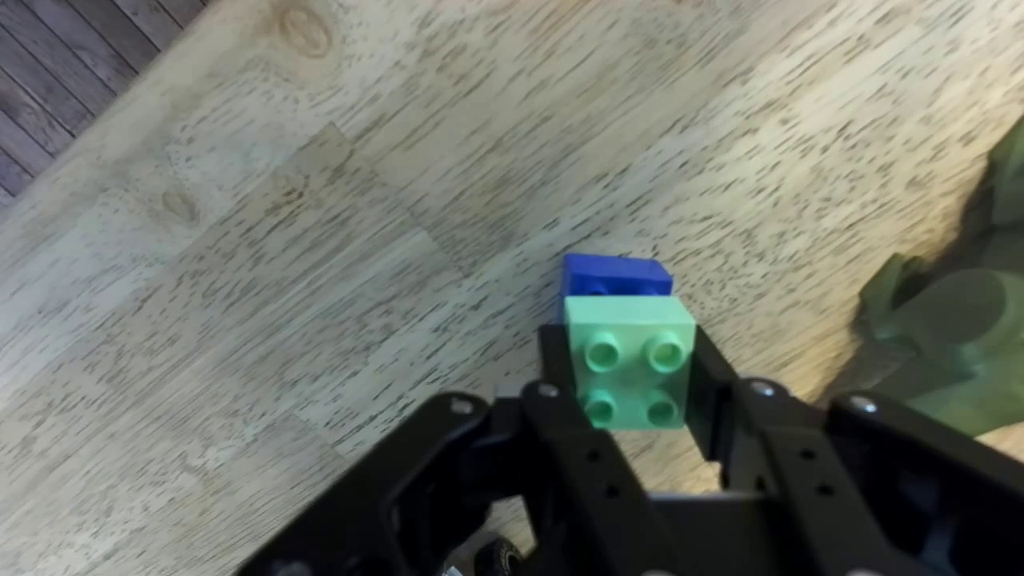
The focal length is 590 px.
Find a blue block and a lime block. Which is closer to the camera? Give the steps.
Blue block: at (615, 273), depth ~ 17.3 cm
Lime block: at (632, 377), depth ~ 15.2 cm
Comparison: 15.2 < 17.3
Closer: lime block
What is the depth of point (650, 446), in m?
0.219
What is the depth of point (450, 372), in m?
0.204
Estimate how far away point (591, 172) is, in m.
0.179
